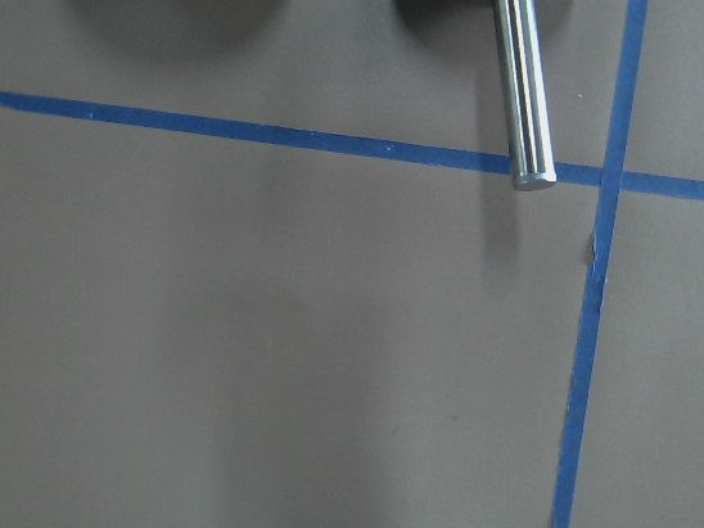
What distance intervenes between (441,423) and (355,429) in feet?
0.15

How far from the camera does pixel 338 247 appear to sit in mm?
324

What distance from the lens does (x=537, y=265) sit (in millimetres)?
316

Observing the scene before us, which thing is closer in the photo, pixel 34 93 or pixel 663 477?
pixel 663 477

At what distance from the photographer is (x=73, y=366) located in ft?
1.11

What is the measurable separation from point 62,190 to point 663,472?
0.36 m

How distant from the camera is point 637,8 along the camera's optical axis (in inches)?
12.17

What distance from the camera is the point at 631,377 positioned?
313mm

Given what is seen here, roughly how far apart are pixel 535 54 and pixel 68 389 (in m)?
0.30

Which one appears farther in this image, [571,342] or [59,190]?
[59,190]

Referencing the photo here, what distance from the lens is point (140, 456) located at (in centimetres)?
33.5

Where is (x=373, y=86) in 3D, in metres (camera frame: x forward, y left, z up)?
(0.321, -0.012, 0.097)

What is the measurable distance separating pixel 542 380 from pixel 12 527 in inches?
12.17

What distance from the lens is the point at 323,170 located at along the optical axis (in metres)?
0.32

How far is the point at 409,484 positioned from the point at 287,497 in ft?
0.22

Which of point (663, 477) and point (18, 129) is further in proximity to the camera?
point (18, 129)

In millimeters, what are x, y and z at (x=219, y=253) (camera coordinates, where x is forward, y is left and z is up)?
(330, 74, 6)

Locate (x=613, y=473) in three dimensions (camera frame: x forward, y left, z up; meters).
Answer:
(0.314, -0.137, -0.110)

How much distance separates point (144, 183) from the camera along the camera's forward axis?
0.33 meters

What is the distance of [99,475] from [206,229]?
0.497 ft

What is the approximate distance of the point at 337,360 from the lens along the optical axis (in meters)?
0.33
